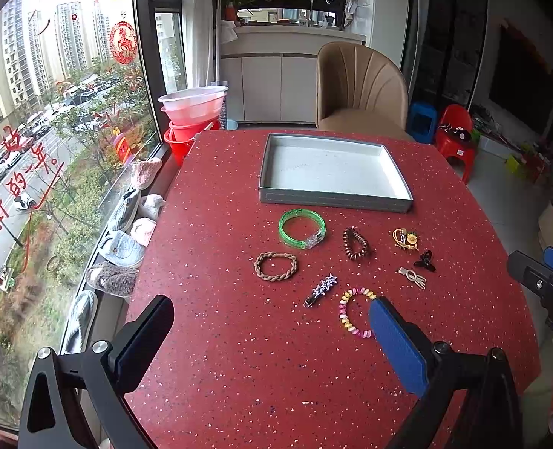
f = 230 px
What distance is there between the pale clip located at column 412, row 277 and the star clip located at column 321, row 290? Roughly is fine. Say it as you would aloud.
Fifteen centimetres.

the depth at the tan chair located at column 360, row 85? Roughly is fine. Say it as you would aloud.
One hundred six centimetres.

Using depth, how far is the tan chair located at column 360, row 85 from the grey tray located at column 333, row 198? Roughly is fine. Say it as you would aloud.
One hundred four centimetres.

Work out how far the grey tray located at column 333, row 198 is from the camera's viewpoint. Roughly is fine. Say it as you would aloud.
Forty centimetres.

